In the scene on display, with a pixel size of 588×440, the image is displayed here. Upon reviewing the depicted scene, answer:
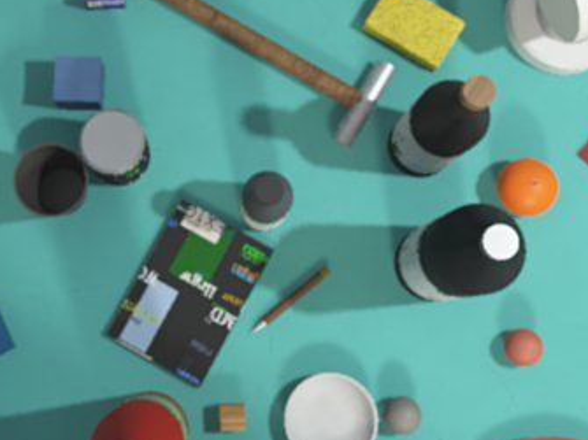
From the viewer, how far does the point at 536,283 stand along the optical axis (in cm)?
129.6

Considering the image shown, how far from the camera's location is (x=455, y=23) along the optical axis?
1.292m

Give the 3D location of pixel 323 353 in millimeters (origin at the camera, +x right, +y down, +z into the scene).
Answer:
(33, 153, 1270)

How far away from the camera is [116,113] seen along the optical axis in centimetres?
117.1

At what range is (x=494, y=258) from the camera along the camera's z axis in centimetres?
98.7

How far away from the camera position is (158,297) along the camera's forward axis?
125.3cm

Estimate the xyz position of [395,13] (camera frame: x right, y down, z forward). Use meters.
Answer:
(0.121, -0.247, 1.289)

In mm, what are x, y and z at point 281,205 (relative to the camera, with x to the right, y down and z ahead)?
(-14, -15, 1151)

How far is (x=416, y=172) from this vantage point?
1.266 m

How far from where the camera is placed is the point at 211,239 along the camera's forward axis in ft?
4.147

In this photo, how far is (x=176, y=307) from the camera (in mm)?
1253

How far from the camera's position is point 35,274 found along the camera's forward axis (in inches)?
49.43
